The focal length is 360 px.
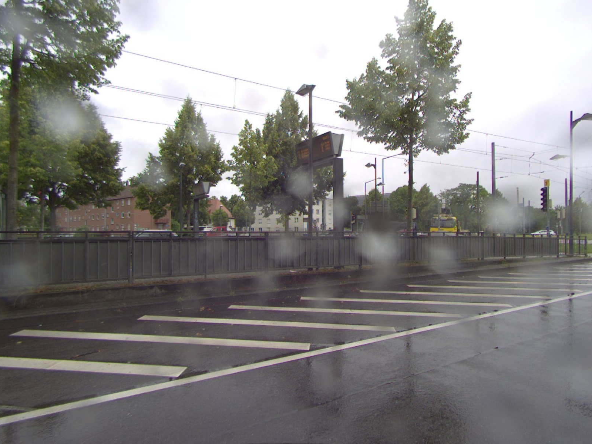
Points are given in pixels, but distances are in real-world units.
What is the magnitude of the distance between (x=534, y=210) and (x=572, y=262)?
805 centimetres

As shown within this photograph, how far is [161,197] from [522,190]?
2610cm

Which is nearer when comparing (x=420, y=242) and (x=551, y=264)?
(x=420, y=242)

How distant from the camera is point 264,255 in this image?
8.19 meters

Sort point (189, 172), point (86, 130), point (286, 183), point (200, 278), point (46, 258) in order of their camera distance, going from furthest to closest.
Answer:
point (286, 183), point (189, 172), point (86, 130), point (200, 278), point (46, 258)

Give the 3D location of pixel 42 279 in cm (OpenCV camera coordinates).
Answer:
(-417, 92, 590)

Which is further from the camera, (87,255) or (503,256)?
(503,256)

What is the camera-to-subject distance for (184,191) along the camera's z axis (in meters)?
32.2

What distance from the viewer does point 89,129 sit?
24.8 meters

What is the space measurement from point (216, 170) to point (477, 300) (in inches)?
1131

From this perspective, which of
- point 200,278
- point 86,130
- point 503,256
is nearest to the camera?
point 200,278

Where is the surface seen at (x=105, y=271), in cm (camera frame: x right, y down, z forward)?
(-339, 84, 638)

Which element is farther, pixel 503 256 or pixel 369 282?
pixel 503 256

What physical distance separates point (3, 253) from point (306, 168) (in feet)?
20.4

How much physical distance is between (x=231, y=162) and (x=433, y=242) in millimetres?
12823

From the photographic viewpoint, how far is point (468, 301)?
7.14m

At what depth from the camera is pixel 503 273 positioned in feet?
35.9

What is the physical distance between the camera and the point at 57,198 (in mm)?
28553

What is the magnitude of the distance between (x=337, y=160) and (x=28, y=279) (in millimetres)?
6990

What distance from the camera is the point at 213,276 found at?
296 inches

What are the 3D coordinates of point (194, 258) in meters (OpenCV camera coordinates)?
(-2.08, 0.72, 7.35)

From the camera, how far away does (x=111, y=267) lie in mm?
6486

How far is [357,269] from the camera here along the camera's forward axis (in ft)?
31.3
